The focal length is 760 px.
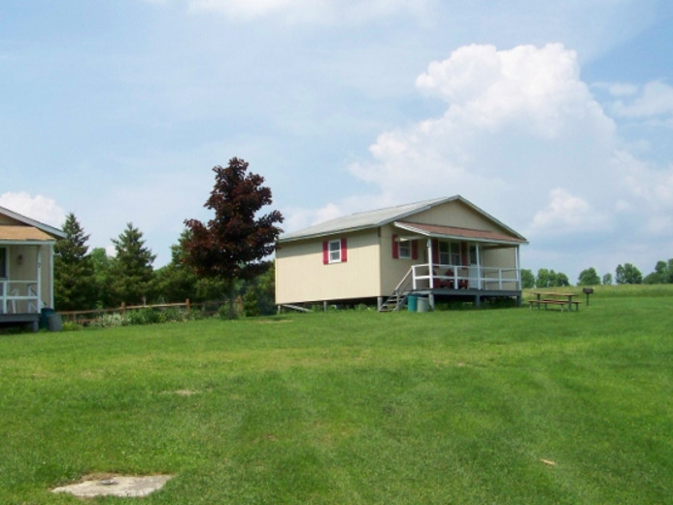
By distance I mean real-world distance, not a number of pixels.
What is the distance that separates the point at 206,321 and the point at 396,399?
1521 centimetres

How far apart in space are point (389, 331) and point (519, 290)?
14504 mm

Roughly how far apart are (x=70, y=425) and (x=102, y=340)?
8617 mm

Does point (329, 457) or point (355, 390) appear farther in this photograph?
point (355, 390)

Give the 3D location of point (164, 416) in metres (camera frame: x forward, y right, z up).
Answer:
(8.89, -2.01, -1.92)

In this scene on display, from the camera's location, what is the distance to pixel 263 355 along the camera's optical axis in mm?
13463

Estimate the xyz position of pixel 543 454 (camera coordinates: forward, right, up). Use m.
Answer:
(8.30, 2.23, -2.19)

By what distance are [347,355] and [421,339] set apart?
3.17 m

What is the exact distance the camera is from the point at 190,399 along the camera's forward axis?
378 inches

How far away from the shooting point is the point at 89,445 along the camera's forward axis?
7865mm

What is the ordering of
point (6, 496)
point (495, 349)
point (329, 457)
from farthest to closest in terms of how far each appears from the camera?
point (495, 349)
point (329, 457)
point (6, 496)

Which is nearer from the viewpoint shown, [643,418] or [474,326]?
[643,418]

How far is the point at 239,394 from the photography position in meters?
9.95

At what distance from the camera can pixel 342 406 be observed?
9560 millimetres

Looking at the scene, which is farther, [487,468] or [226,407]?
[226,407]

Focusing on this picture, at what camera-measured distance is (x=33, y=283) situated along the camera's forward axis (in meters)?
22.7

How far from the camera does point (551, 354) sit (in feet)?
45.6

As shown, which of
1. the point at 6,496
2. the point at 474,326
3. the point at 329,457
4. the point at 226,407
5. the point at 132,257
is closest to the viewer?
the point at 6,496

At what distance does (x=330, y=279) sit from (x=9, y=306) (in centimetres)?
1210

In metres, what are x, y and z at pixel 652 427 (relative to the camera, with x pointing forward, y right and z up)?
(9.33, 3.81, -2.12)

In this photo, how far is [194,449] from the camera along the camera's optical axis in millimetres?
7847

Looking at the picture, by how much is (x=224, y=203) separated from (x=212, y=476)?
1826 cm

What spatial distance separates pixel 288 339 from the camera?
1628 centimetres
